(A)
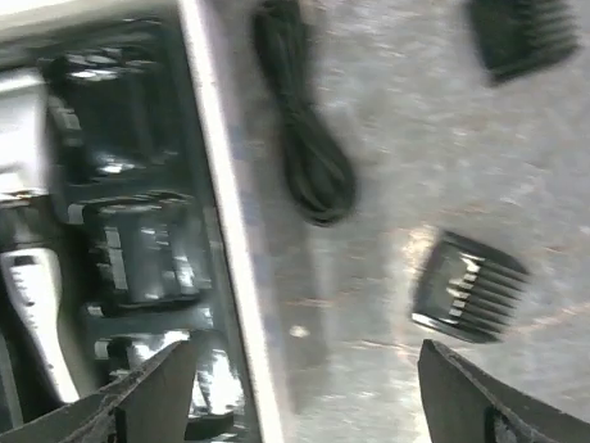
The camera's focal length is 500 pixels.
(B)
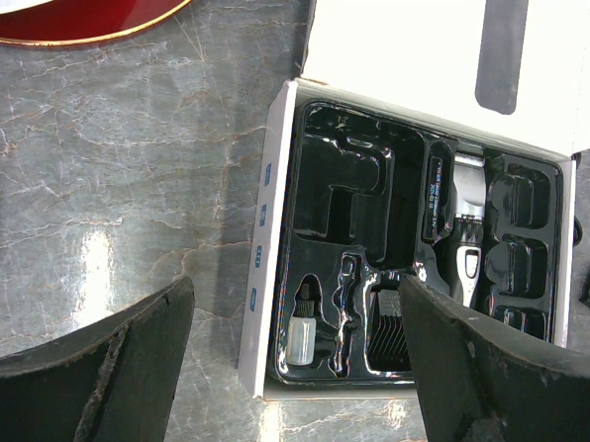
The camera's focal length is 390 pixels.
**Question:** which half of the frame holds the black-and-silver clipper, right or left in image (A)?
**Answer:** left

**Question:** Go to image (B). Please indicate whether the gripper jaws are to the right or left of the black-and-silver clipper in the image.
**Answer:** left

